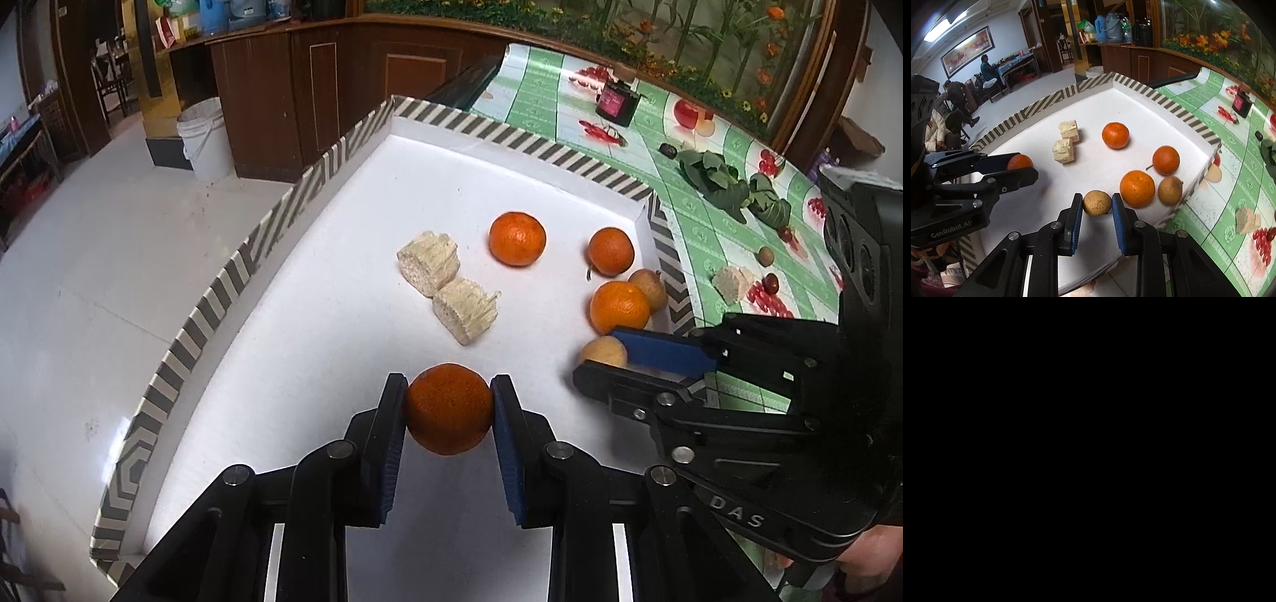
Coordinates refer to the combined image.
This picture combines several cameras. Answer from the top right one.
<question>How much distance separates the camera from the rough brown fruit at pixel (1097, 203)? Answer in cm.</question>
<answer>Around 11 centimeters</answer>
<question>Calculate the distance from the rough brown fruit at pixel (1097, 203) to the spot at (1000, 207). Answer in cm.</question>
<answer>Around 13 centimeters</answer>
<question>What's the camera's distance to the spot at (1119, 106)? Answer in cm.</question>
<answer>Around 22 centimeters</answer>
